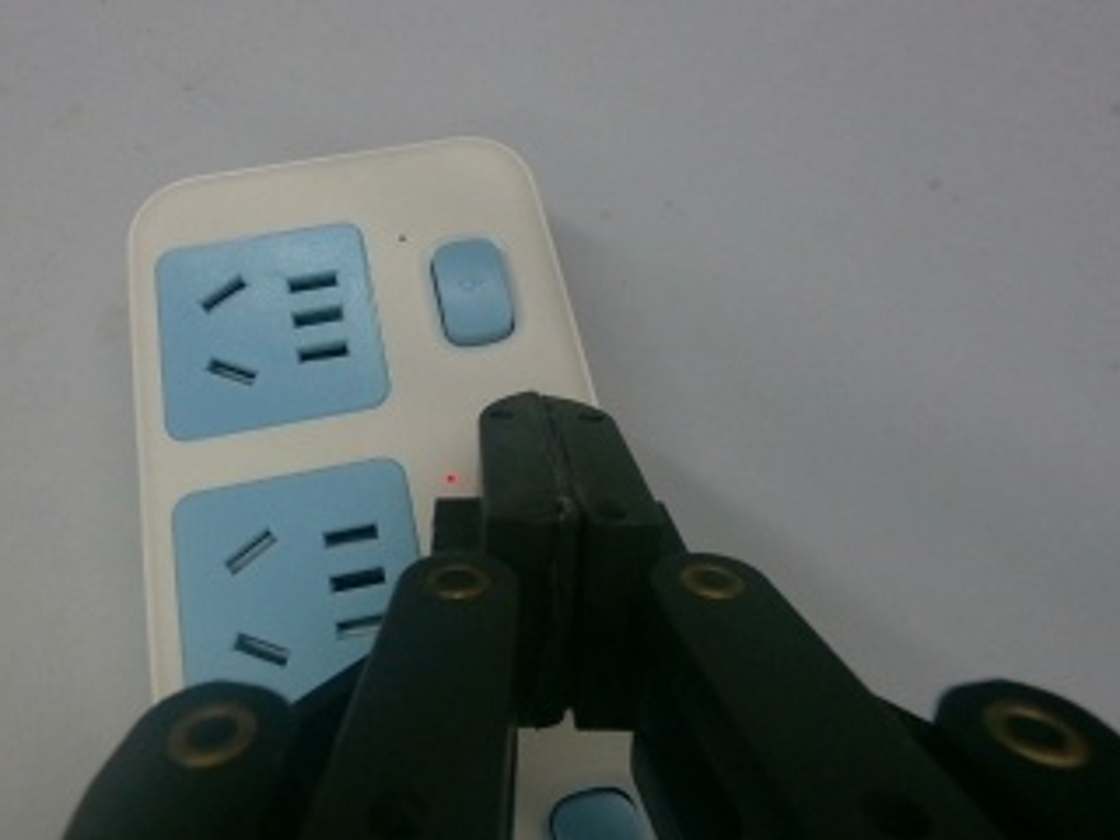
required jaw opening for the small blue switch ... 1.1 centimeters.
the strip depth from viewpoint ... 11.7 centimeters.
the small blue switch distance from lens ... 12.3 centimeters.
